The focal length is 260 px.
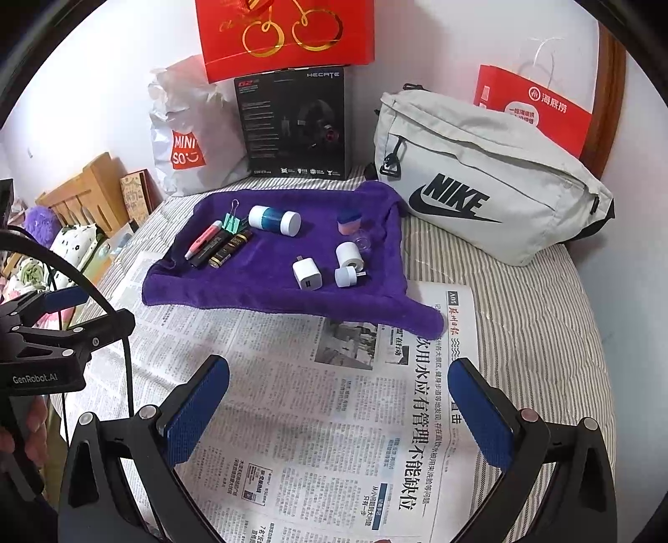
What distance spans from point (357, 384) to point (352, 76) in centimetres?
52.3

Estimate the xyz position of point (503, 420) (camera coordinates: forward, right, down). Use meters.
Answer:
(0.061, 0.053, 0.044)

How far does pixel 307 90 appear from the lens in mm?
349

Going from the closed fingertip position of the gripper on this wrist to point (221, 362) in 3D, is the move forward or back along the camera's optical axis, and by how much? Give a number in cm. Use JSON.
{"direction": "back", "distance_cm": 3.0}

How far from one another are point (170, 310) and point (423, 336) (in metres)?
0.328

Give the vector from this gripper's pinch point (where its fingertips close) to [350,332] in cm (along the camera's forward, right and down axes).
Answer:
(14.9, 1.1, 1.6)

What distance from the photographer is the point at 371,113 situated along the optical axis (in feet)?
1.428

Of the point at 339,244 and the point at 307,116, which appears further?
the point at 307,116

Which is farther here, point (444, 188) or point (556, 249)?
point (556, 249)

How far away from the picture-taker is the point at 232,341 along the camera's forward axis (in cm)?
27.2

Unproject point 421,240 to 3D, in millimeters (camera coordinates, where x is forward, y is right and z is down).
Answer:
(371, 124, -66)

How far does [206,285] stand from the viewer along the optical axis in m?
0.281

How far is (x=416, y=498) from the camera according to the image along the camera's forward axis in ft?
0.533

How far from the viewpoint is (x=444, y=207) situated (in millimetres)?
344

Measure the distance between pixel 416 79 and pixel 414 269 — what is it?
0.382 meters

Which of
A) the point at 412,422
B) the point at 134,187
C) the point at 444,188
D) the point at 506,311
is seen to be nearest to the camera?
the point at 412,422

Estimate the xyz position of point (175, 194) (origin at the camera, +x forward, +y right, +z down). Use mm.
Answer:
(492, -389, -211)

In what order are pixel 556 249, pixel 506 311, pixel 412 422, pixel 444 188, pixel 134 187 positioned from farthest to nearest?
pixel 134 187 → pixel 556 249 → pixel 444 188 → pixel 506 311 → pixel 412 422

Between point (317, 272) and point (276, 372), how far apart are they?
0.120m

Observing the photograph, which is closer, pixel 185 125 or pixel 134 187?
pixel 185 125

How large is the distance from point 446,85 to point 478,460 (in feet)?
1.943

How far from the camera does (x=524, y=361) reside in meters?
0.240

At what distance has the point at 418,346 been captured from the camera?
26.2 centimetres

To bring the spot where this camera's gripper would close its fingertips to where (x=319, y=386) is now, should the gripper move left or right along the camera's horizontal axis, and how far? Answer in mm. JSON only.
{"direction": "left", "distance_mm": 21}

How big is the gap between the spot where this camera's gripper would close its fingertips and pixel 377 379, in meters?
0.132

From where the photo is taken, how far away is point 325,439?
203 millimetres

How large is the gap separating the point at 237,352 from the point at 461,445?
9.96 inches
